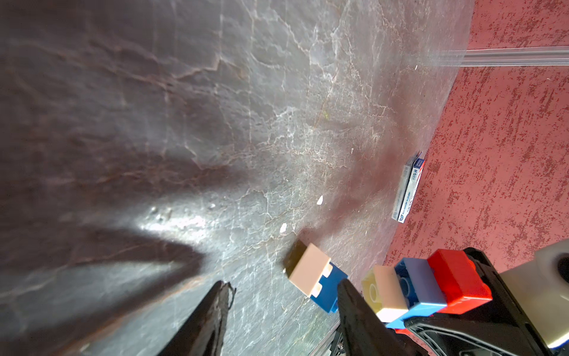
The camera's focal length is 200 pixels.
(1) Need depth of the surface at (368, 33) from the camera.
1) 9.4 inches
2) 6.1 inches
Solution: 2)
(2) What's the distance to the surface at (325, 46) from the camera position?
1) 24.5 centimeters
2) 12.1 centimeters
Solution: 2)
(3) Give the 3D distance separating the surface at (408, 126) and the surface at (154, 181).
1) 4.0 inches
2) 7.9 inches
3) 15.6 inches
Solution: 3)
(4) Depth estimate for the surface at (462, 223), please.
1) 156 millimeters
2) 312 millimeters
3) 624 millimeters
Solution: 3)
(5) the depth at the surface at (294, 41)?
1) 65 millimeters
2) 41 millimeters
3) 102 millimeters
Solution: 3)
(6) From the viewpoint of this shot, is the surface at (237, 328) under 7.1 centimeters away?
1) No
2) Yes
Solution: 1)
